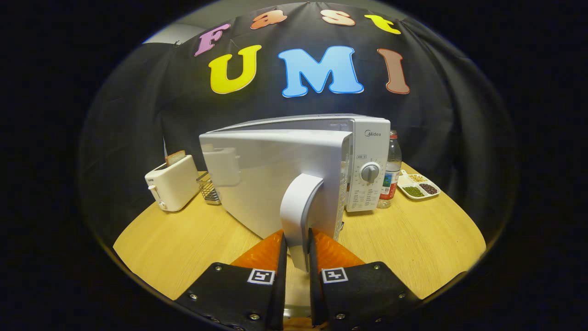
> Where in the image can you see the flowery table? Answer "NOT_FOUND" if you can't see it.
NOT_FOUND
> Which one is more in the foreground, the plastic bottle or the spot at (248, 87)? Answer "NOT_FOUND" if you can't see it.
The plastic bottle.
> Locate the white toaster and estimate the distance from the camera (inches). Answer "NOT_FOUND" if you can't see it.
(172, 188), 14.4 inches
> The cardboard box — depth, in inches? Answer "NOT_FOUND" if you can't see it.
NOT_FOUND
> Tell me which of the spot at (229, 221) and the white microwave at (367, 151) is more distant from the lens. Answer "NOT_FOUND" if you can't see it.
The spot at (229, 221).
